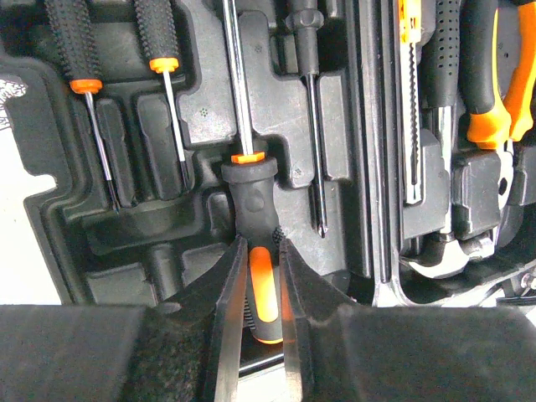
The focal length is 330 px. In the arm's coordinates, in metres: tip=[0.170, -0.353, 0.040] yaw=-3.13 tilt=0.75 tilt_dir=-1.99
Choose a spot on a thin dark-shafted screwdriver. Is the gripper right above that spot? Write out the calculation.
Thin dark-shafted screwdriver: at (68, 14)
Spot straight below the gripper: (261, 246)
Error right in the picture ≈ -0.070 m
Error up in the picture ≈ 0.091 m
Picture right, in the arm's axes = (cos(yaw), sin(yaw)) = (cos(-3.13), sin(-3.13)) = (-1.000, -0.012)
Picture up, in the arm's axes = (-sin(yaw), cos(yaw)) = (0.012, -1.000)
Move = error right × picture right + error up × picture up = -0.070 × (-1.000, -0.012) + 0.091 × (0.012, -1.000) = (0.071, -0.090) m
Target = tip + move = (0.170, -0.353) + (0.071, -0.090) = (0.241, -0.443) m
Length of the move = √(0.071² + (-0.090)²) = 0.115 m
Lined up (within 0.02 m)? 0.115 ≥ 0.02, so no
